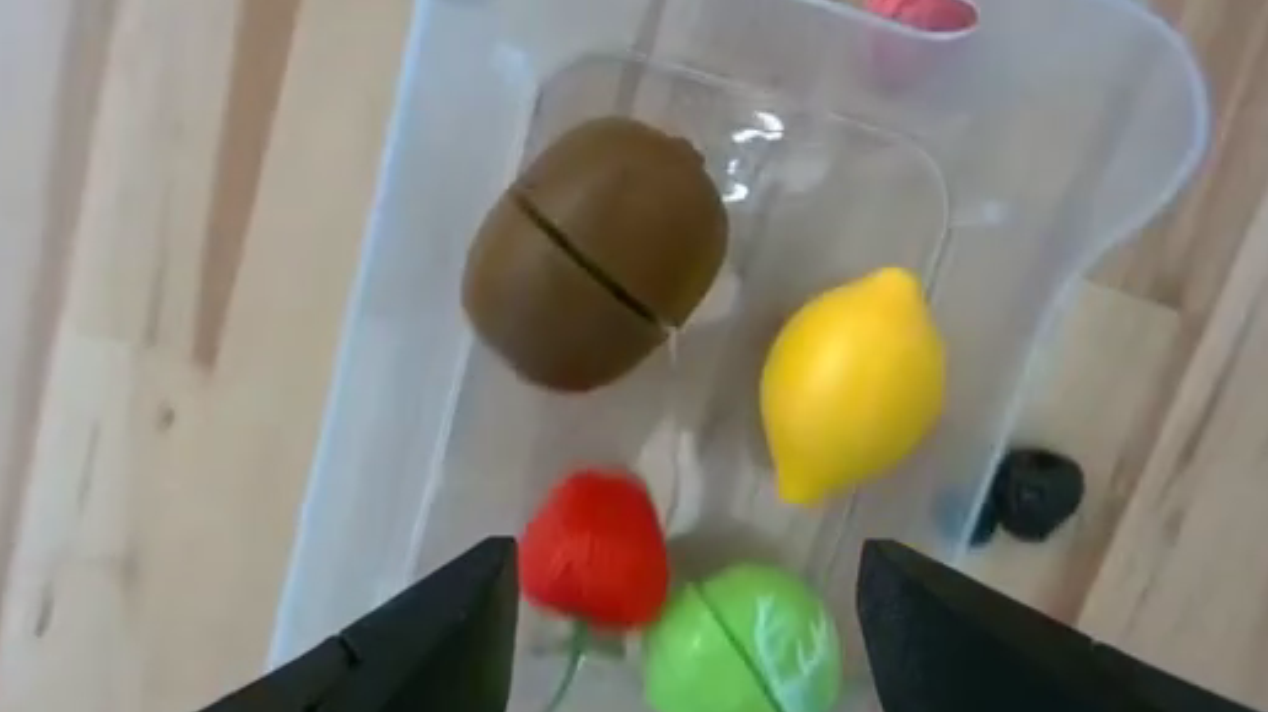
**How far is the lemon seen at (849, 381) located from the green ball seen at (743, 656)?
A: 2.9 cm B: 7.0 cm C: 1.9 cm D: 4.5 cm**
B: 7.0 cm

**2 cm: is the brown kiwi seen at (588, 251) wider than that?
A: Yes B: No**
A: Yes

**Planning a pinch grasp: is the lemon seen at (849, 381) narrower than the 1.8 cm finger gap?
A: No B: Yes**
A: No

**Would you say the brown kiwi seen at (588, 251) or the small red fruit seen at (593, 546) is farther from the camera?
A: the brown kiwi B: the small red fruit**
B: the small red fruit

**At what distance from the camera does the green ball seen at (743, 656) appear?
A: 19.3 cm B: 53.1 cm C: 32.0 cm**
A: 19.3 cm

